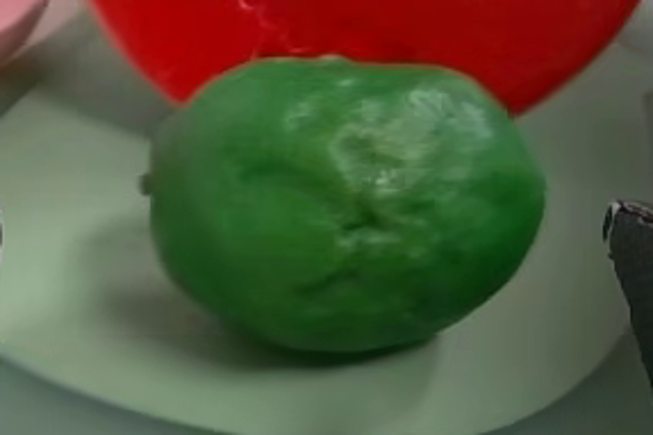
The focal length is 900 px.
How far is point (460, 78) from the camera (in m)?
0.159
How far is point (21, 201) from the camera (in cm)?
21.3
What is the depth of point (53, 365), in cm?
16.5
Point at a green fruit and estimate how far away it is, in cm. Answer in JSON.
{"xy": [346, 206], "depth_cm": 14.2}
